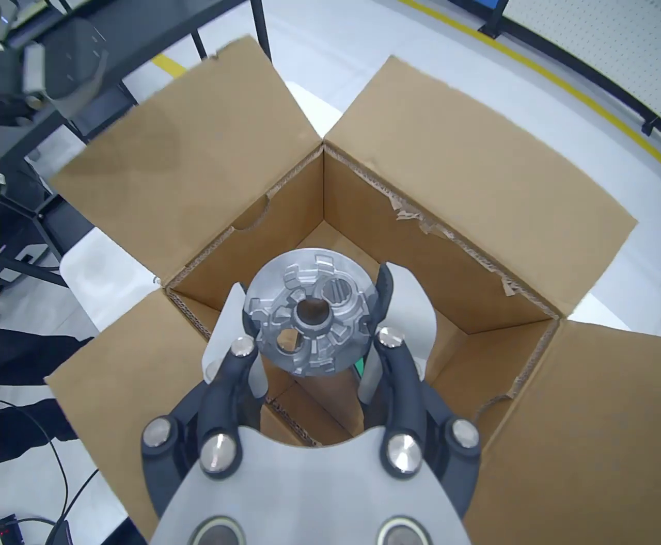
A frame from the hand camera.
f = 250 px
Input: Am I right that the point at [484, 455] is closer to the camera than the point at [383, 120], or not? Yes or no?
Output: Yes
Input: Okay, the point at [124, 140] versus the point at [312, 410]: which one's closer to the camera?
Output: The point at [124, 140]
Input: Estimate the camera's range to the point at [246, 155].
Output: 243 mm
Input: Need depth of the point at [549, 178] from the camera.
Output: 221 mm
